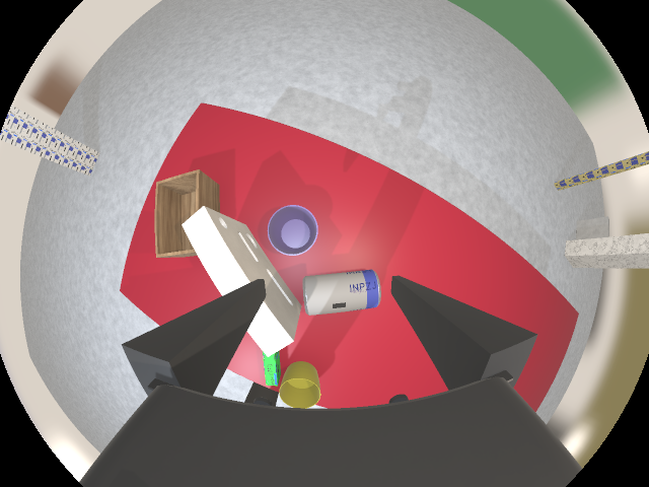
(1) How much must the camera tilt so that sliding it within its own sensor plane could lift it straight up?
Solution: 86 degrees
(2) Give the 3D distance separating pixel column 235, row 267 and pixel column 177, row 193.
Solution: 28 cm
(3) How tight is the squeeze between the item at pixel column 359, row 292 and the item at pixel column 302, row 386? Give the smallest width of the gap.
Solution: 11 cm
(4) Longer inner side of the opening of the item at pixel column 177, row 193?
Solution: 13 cm
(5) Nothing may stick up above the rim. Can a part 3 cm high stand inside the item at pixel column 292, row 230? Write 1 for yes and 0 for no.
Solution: 1
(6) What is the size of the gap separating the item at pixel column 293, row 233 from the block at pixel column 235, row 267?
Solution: 3 cm
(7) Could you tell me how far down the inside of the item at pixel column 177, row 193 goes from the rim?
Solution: 8 cm
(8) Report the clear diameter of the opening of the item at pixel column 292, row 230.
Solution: 7 cm
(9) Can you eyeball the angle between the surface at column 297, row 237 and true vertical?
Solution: 90 degrees
